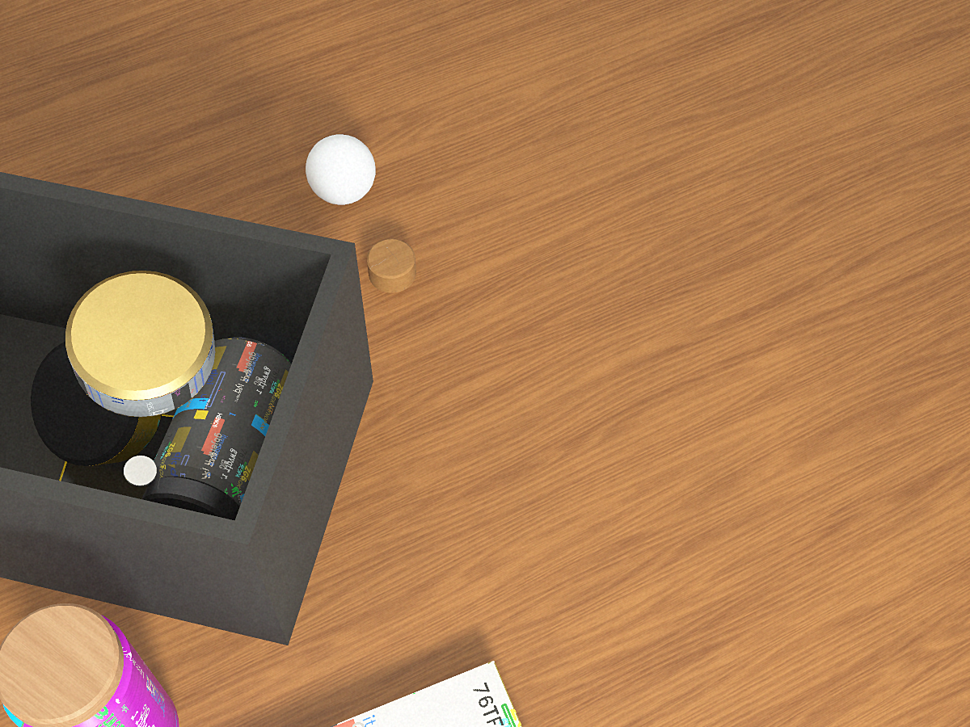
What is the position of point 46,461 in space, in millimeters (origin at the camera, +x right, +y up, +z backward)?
(-302, -68, -882)

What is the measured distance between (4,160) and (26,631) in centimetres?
48.3

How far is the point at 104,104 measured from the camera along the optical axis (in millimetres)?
1048

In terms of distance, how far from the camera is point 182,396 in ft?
2.504

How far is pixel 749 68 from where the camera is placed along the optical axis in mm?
1075

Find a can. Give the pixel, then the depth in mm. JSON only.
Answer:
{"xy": [141, 343], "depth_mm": 754}

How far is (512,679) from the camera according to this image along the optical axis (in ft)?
2.663

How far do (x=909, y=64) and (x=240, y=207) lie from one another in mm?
569

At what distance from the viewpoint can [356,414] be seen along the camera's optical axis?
0.886 m

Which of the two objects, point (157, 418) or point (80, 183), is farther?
point (80, 183)

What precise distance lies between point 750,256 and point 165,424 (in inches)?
17.74

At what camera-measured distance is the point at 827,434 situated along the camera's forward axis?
2.958ft

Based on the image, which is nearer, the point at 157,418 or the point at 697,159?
the point at 157,418

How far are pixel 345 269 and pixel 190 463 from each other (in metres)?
0.145

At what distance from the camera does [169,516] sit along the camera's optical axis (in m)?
0.682

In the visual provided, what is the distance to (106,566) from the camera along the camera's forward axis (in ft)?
2.517

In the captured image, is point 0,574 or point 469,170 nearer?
point 0,574

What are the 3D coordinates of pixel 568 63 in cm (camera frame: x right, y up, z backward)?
(7.0, 25.2, -107.6)
